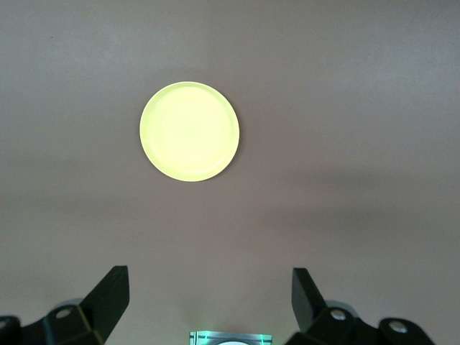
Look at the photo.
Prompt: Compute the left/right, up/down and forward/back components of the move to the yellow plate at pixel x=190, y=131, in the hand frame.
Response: left: 2.5 inches / up: 3.8 inches / forward: 15.0 inches

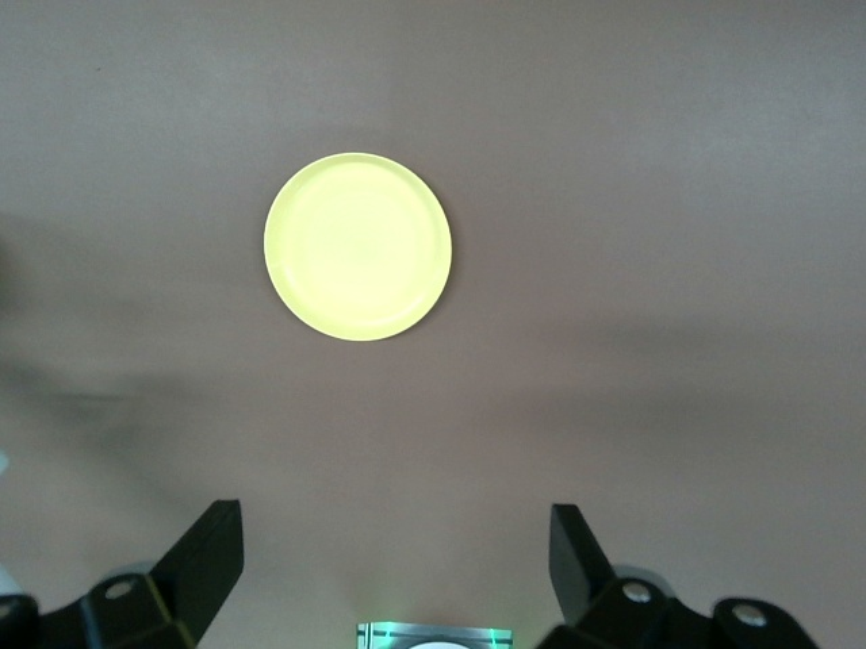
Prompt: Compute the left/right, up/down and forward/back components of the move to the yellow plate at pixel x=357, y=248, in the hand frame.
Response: left: 2.6 inches / up: 3.8 inches / forward: 15.0 inches

